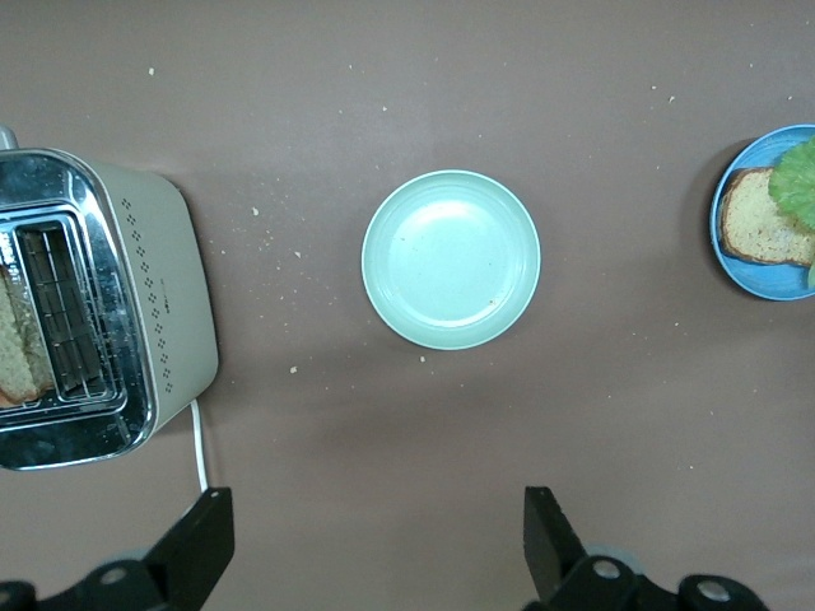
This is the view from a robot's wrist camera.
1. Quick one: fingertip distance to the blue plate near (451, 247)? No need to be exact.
About 42 cm.
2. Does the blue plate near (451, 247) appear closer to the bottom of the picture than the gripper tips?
No.
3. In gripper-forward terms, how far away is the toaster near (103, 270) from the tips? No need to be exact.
About 22 cm.
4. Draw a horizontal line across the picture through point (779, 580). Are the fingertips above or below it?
Above.
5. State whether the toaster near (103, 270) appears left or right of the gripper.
Left.
